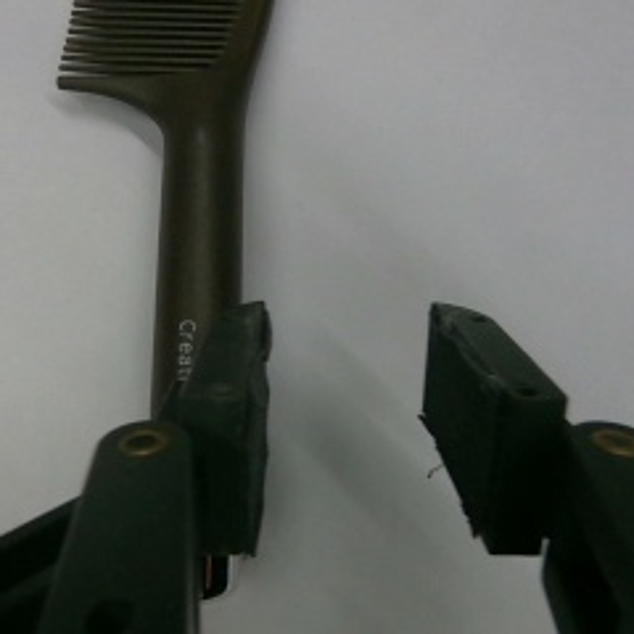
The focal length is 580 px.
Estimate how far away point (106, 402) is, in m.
0.13
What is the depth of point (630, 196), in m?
0.16
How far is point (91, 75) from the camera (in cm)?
13.6
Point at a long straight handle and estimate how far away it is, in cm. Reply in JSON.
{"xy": [202, 180], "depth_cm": 12.8}
